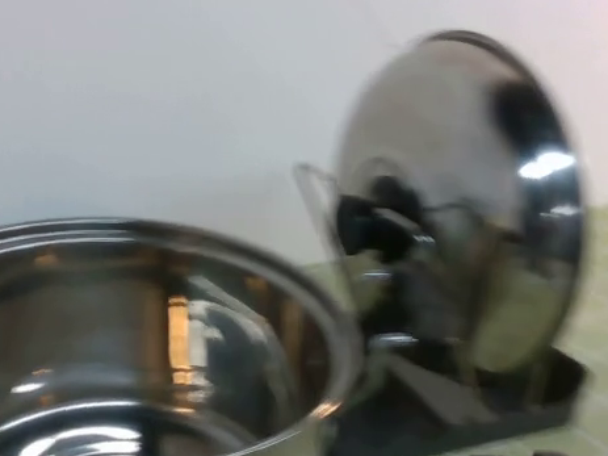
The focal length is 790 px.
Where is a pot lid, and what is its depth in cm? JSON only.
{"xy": [456, 147], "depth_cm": 44.5}
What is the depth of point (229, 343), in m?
0.49
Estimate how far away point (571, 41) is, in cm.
69.7
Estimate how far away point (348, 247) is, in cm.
53.2
